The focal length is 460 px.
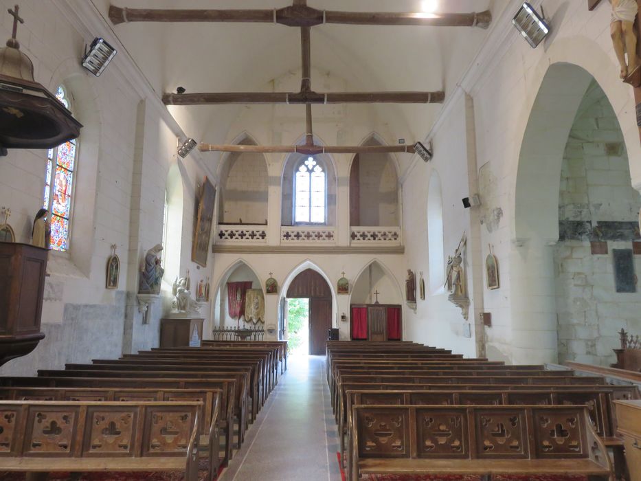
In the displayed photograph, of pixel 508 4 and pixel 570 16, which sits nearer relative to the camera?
pixel 570 16

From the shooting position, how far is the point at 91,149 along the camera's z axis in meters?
7.79

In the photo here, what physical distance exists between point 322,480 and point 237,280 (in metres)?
14.5

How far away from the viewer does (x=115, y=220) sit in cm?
849

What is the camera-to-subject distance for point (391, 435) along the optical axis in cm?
317

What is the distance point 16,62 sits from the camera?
4043 millimetres

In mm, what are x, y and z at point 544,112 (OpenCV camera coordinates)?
(3241, -1854, 6641)

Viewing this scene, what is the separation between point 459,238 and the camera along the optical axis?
9.58 meters

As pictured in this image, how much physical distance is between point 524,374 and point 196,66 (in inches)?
396

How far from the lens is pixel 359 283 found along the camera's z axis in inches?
688

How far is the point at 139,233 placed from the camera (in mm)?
9180

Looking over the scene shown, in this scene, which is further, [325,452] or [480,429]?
[325,452]

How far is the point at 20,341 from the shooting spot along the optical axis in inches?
157

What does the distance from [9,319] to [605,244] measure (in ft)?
26.6

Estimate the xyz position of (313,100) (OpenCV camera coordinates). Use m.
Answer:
(-0.16, -3.23, 10.61)

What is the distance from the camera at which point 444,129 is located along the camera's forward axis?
36.0 feet

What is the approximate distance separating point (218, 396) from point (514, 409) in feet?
7.39

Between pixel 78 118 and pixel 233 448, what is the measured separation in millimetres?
6002

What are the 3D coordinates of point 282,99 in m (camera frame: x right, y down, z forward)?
(-0.86, -3.21, 10.42)

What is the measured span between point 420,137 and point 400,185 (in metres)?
3.99

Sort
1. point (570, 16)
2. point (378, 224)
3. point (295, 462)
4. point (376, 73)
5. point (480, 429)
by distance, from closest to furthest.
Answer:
point (480, 429)
point (295, 462)
point (570, 16)
point (376, 73)
point (378, 224)

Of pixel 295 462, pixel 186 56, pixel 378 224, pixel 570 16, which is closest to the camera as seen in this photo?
pixel 295 462

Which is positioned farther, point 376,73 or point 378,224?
point 378,224
